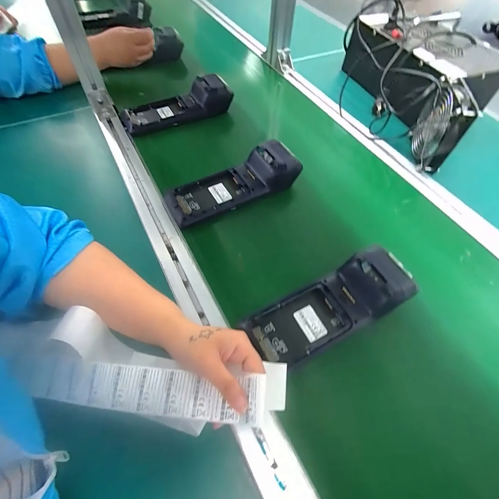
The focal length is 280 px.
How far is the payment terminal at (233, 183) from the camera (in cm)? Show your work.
Edges: (172, 216), (294, 155)
Physical size: about 22.6 cm
Size in pixels = sqrt((294 - 172)^2 + (216 - 155)^2) = 136 px
Depth = focal length * physical size / size in pixels = 280 * 22.6 / 136 = 46.5 cm
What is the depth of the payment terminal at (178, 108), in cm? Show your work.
Edges: (120, 118), (231, 90)
Physical size: about 24.0 cm
Size in pixels = sqrt((231 - 120)^2 + (118 - 90)^2) = 114 px
Depth = focal length * physical size / size in pixels = 280 * 24.0 / 114 = 58.9 cm
